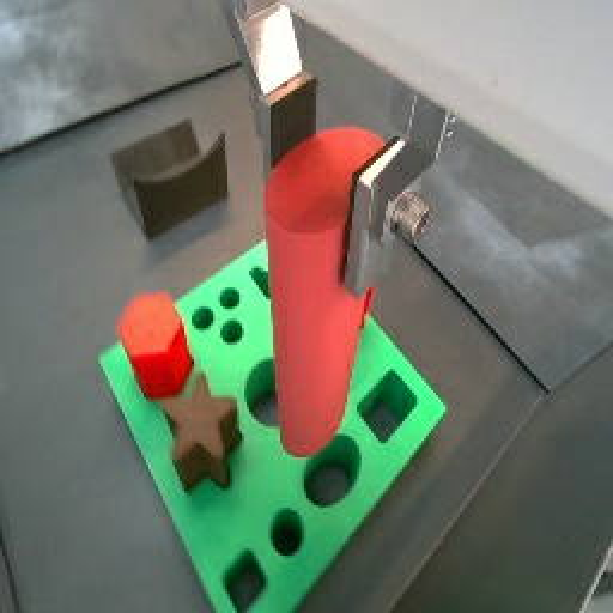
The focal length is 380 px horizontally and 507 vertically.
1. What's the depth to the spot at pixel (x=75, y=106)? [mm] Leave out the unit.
562
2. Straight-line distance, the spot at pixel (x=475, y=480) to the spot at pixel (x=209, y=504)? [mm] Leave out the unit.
255
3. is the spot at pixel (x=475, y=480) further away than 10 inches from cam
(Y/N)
Y
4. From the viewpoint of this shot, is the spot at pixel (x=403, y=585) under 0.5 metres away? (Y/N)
Y
